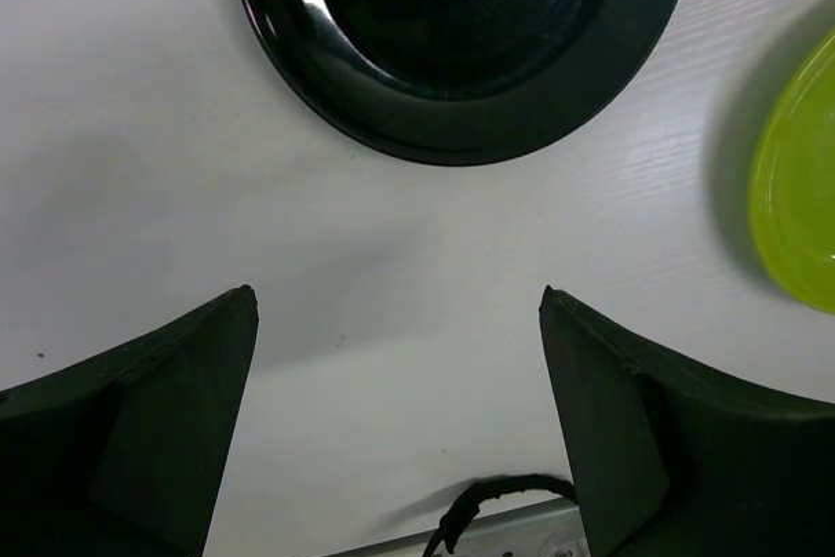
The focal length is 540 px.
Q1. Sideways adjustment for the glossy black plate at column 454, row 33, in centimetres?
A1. 1.9 centimetres right

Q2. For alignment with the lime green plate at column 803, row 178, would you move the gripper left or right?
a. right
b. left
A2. a

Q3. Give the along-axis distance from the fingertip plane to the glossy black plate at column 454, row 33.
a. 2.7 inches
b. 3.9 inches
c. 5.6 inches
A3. b

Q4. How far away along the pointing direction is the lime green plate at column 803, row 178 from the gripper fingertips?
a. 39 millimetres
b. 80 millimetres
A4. b

